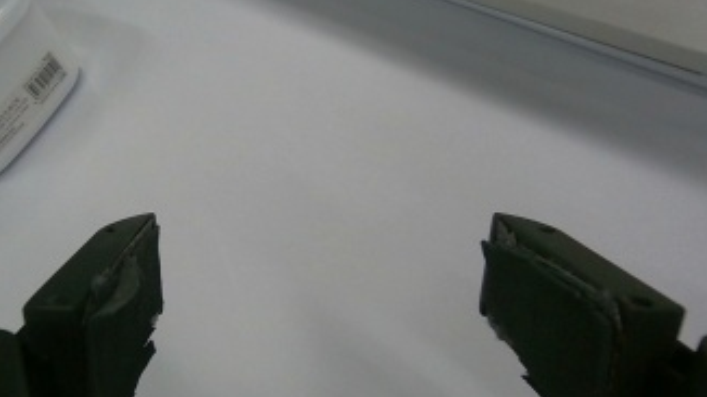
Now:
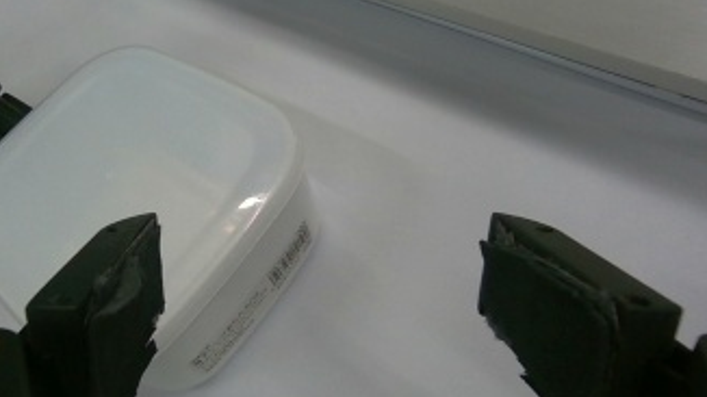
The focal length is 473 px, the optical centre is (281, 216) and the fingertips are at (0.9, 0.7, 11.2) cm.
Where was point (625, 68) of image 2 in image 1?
[663, 52]
